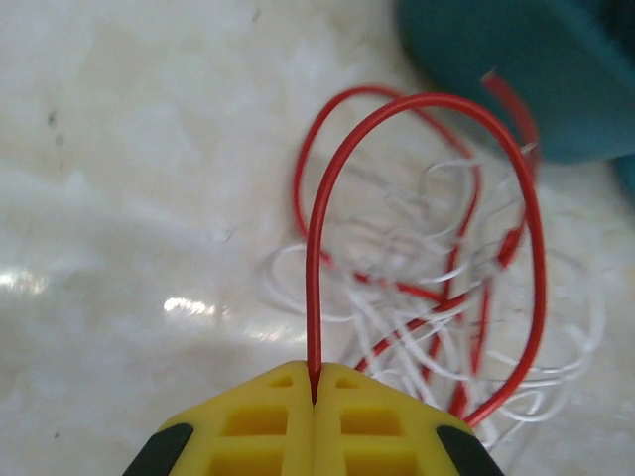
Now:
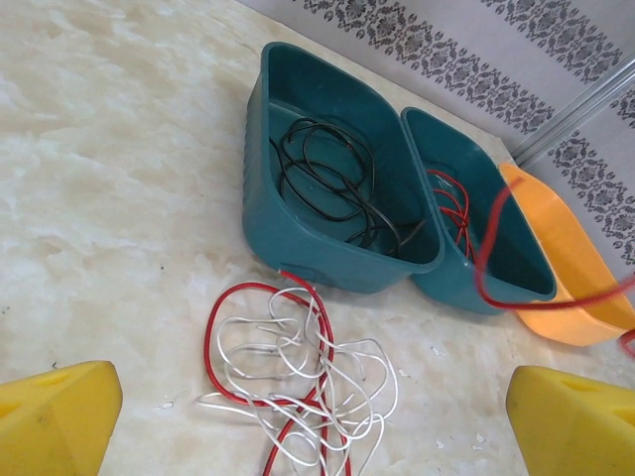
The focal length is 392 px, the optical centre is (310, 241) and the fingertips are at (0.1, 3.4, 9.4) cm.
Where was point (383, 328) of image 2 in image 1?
[554, 221]
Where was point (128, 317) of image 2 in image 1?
[188, 80]
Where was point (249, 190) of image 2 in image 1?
out of view
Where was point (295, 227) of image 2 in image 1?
out of view
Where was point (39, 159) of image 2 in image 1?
out of view
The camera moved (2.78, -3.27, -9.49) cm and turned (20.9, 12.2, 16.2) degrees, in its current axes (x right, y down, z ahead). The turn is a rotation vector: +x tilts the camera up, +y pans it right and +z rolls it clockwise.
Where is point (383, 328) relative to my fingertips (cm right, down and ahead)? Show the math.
In image 1: (554, 221)
Lens distortion: small
Corrected for the turn = (554, 221) rotated by (-20.9, -12.2, -16.2) degrees = (460, 309)
Parallax in x = 460 - 383 = 77 px
Pixels from centre = 460 - 310 = 150 px
Depth = (focal length * move right - pixels from centre * move ahead) / parallax = (392 * 2.78 - 150 * (-9.49)) / 77 = (1089.76 - (-1423.5)) / 77 = 2513.26 / 77 = 32.6 cm
Right of the camera = (x - centre x) * depth / focal length = (383 - 310) * 32.6 / 392 = 6.1 cm
Down from the camera = (y - centre y) * depth / focal length = (328 - 241) * 32.6 / 392 = 7.2 cm
Offset = (right, down, depth) - fingertips = (6.1, 7.2, 32.6) - (0.1, 3.4, 9.4) = (6.0, 3.8, 23.2) cm
If I closed now, would that point be between the fingertips? no
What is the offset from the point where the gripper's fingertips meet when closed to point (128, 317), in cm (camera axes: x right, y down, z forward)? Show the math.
In image 1: (188, 80)
Lens distortion: small
Corrected for the turn = (188, 80) rotated by (-20.9, -12.2, -16.2) degrees = (77, 275)
Parallax in x = 77 - 128 = -51 px
Pixels from centre = 77 - 310 = -233 px
Depth = (focal length * move right - pixels from centre * move ahead) / parallax = (392 * 2.78 - (-233) * (-9.49)) / (-51) = (1089.76 - 2211.17) / (-51) = -1121.41 / (-51) = 22.0 cm
Right of the camera = (x - centre x) * depth / focal length = (128 - 310) * 22.0 / 392 = -10.2 cm
Down from the camera = (y - centre y) * depth / focal length = (317 - 241) * 22.0 / 392 = 4.3 cm
Offset = (right, down, depth) - fingertips = (-10.2, 4.3, 22.0) - (0.1, 3.4, 9.4) = (-10.3, 0.9, 12.6) cm
If I closed now, would that point be between the fingertips? no
